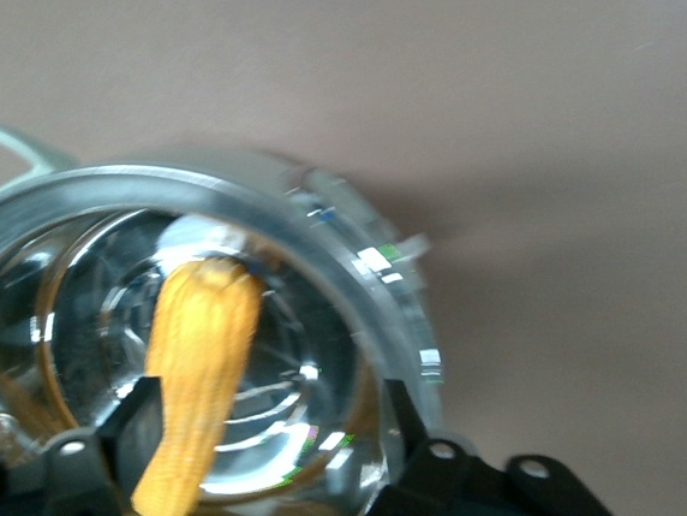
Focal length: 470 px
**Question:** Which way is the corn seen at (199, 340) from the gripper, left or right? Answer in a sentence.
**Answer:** Measured against the claw, the corn seen at (199, 340) lies left.

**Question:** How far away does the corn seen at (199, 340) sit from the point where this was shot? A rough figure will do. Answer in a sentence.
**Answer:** The camera sees the corn seen at (199, 340) at a depth of 24cm.

